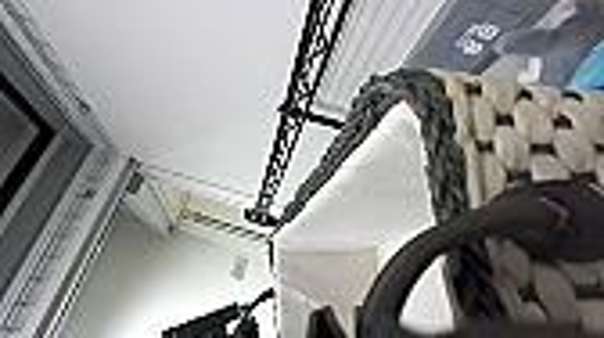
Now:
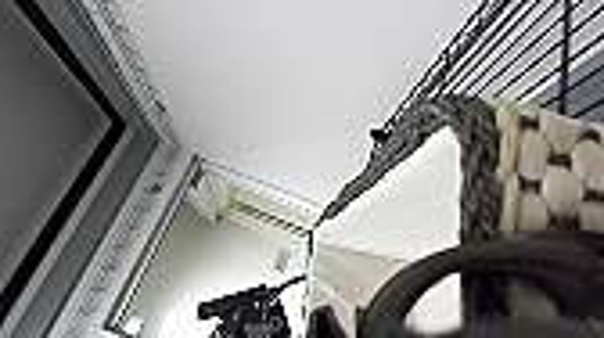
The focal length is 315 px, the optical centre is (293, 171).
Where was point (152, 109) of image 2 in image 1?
[76, 109]
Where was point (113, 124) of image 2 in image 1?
[40, 132]
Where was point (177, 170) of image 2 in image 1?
[113, 173]
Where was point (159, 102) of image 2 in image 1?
[81, 99]
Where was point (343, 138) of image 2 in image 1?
[263, 120]
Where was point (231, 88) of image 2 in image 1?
[148, 75]
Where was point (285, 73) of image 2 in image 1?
[193, 54]
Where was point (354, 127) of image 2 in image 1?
[269, 106]
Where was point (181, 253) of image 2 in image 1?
[133, 270]
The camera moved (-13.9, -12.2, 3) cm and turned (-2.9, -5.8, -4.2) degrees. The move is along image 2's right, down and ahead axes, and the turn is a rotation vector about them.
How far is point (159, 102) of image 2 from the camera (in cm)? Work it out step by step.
In image 1: (81, 99)
Lens distortion: small
With the camera's turn undone = (81, 99) rotated by (2.9, 5.8, 4.2) degrees = (128, 73)
Disparity in x = 128 - 159 = -31 px
Pixels from centre = 128 - 293 = -165 px
Depth = (focal length * move right - pixels from centre * move ahead) / disparity = (315 * (-13.9) - (-165) * 3) / (-31) = (-4378.5 - (-495)) / (-31) = -3883.5 / (-31) = 125.3 cm
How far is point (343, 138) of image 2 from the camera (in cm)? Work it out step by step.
In image 1: (263, 120)
Lens distortion: small
With the camera's turn undone = (263, 120) rotated by (2.9, 5.8, 4.2) degrees = (299, 103)
Disparity in x = 299 - 343 = -44 px
Pixels from centre = 299 - 293 = 6 px
Depth = (focal length * move right - pixels from centre * move ahead) / disparity = (315 * (-13.9) - 6 * 3) / (-44) = (-4378.5 - 18) / (-44) = -4396.5 / (-44) = 99.9 cm
